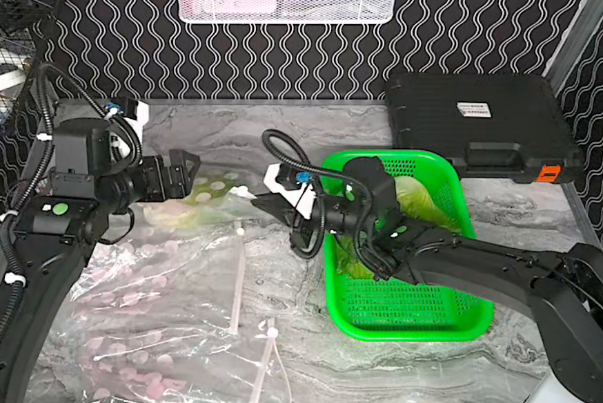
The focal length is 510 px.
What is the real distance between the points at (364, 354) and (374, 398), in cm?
6.8
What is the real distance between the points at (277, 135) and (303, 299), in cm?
38.7
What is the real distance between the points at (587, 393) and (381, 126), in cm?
77.1
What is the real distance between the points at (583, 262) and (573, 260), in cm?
0.9
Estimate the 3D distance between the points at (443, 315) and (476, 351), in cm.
7.5
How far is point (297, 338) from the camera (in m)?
0.886
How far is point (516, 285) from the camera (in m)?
0.514
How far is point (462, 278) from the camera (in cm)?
59.5
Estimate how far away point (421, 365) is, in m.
0.859
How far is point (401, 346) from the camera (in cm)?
87.4
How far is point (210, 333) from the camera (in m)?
0.847
